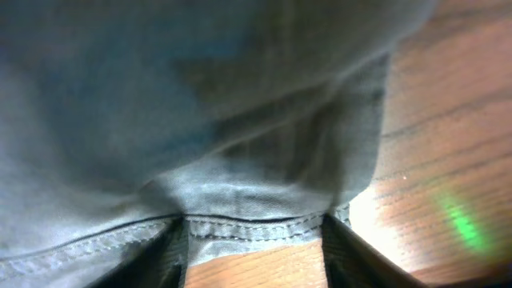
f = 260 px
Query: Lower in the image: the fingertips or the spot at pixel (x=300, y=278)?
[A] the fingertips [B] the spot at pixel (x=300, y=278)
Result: B
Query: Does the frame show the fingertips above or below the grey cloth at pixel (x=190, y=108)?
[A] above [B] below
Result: B
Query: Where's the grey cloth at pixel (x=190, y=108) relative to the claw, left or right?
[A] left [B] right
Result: A
